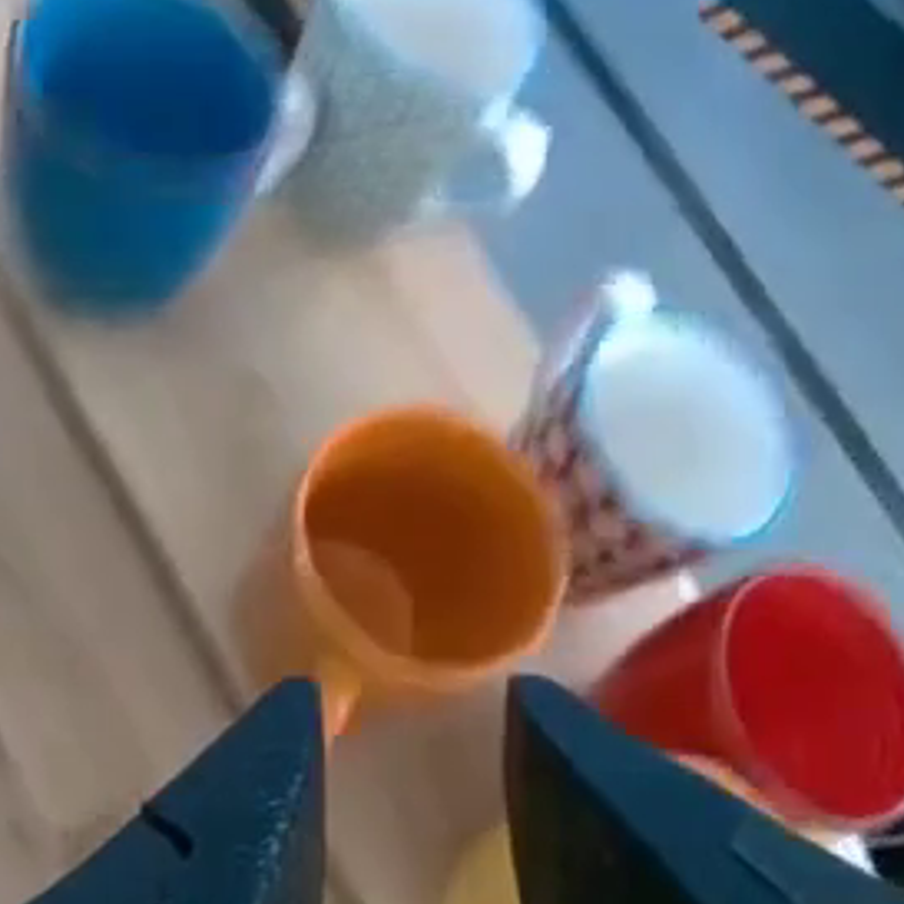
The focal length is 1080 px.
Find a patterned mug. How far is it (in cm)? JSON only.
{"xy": [650, 435], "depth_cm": 34.5}
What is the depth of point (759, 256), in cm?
190.9
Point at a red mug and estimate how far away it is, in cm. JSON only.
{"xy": [766, 683], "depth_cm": 38.3}
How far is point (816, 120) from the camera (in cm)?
212.1
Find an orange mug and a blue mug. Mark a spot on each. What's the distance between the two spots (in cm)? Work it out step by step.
Orange mug: pixel (408, 581), depth ~ 39.5 cm
Blue mug: pixel (144, 77), depth ~ 36.8 cm
Gap in the image plane ~ 19.7 cm
Depth gap = 39.5 - 36.8 = 2.7 cm
Total distance = sqrt(gap in the image plane**2 + depth gap**2) = sqrt(19.7**2 + 2.7**2) = 19.9 cm
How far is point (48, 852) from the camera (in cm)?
38.0
